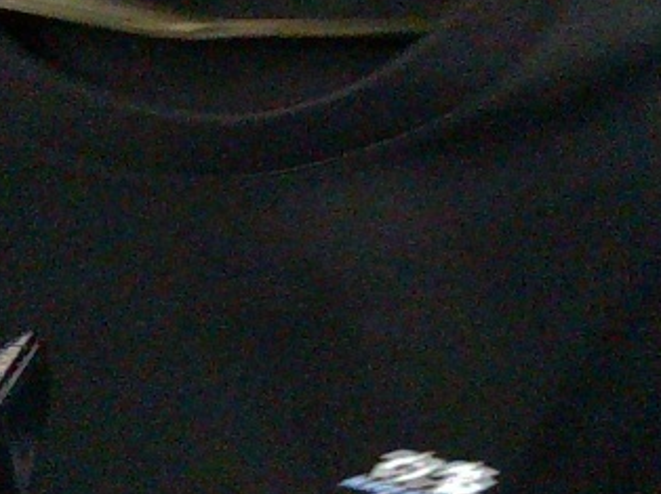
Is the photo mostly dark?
Yes, mostly dark.

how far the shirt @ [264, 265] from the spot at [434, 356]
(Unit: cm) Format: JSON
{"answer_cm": 5.9}

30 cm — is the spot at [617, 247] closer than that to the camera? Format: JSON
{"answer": true}

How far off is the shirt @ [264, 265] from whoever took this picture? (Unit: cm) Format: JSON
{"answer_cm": 22.5}

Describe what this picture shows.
A grainy close-up of dark fabric with a rounded neckline, a pale strip across the top, and a partly visible white and blue mark at the bottom edge.

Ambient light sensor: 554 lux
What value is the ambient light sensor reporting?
The ambient light sensor reads 554 lux.

